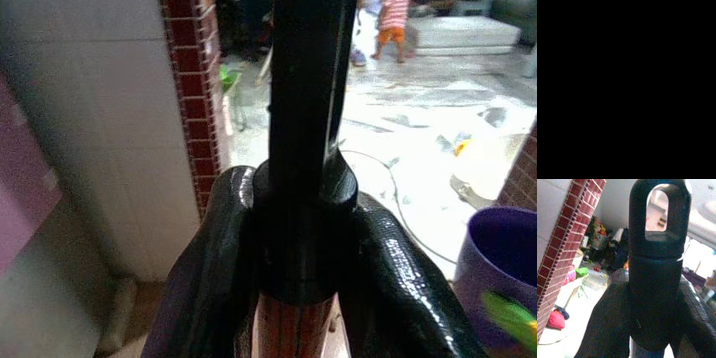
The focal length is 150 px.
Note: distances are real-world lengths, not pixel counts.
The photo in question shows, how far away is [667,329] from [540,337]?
1.164 meters

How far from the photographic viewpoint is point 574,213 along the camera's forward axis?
68.2cm

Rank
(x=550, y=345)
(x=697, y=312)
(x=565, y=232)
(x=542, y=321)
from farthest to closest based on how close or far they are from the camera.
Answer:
(x=550, y=345) → (x=542, y=321) → (x=565, y=232) → (x=697, y=312)

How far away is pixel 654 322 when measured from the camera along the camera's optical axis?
0.068m

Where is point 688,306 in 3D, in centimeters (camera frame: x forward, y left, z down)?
(6.1, -2.5, 1.6)

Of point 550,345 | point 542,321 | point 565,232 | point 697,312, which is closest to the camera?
point 697,312

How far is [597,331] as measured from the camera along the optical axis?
0.057m

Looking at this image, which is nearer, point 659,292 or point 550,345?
point 659,292

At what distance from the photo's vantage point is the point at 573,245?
31.78 inches

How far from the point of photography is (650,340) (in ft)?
0.241

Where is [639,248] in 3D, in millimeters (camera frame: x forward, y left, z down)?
(59, -5, -8)

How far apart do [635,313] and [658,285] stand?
0.060 feet

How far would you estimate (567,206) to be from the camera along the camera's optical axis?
68.1 centimetres

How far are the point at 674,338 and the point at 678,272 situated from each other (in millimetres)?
30

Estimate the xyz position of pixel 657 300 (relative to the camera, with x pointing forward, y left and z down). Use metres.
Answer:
(0.063, -0.013, 0.013)

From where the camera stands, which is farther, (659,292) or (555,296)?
(555,296)

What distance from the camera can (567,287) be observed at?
3.795ft

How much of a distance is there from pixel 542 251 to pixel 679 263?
0.812 meters

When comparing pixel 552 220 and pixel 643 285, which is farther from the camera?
pixel 552 220

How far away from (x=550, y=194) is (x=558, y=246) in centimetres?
23.3

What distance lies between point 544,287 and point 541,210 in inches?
14.40

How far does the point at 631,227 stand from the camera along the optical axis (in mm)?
61

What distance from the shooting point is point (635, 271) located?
0.062 m
